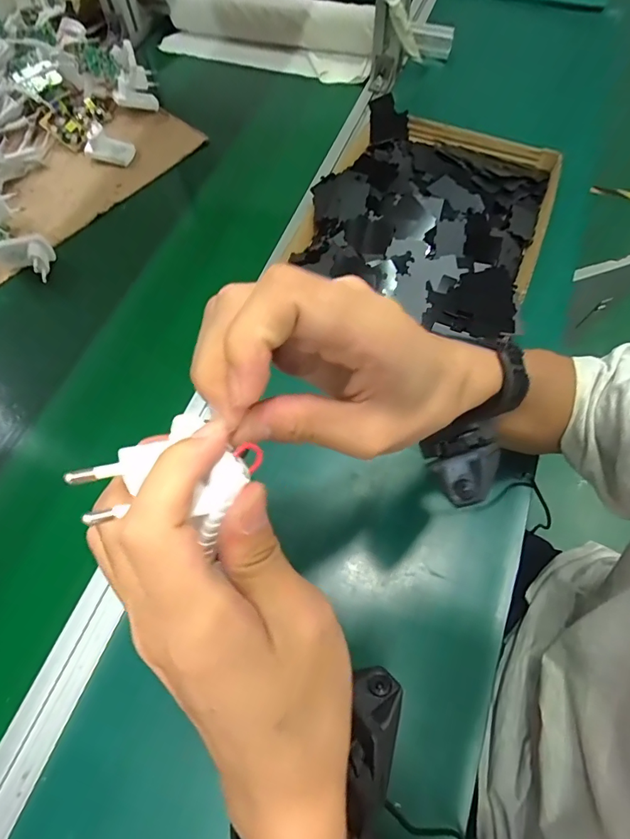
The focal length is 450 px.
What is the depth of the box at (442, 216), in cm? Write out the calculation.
Endpoints: (313, 186), (535, 265)
Actual size: about 27.7 cm
Apparent size = sqrt((535 - 313)^2 + (265 - 186)^2) = 236 px
Depth = focal length * actual size / apparent size = 450 * 27.7 / 236 = 52.8 cm
